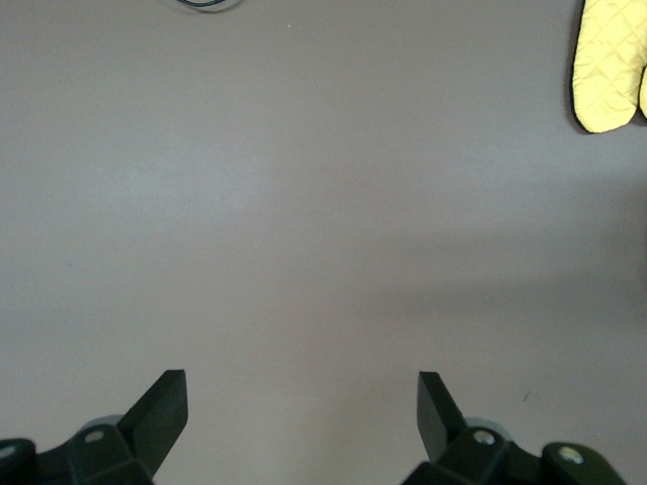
Question: depth from camera for the surface at 41,192
(Unit: inches) Format: JSON
Answer: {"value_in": 22.9}

Question: How far is the surface at 52,250 away from the surface at 405,116 in inches? Format: JSON
Answer: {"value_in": 22.5}

Question: How far does the surface at 405,116 lie from the point of view of this shot in inches? Format: JSON
Answer: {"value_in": 22.9}

